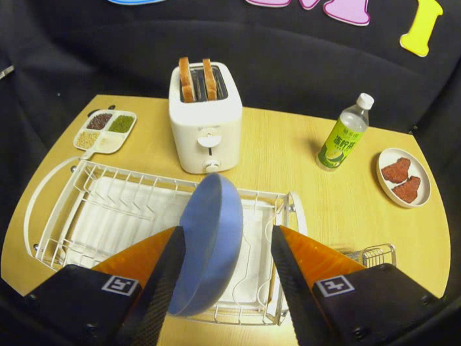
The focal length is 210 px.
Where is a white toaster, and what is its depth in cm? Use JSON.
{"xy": [204, 119], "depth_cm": 31.6}
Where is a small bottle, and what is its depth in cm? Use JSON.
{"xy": [352, 123], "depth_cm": 34.7}
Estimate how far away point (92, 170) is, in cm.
38.1
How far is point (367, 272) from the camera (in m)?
0.06
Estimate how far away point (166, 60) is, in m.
0.54
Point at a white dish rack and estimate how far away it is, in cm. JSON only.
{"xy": [119, 205], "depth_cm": 34.2}
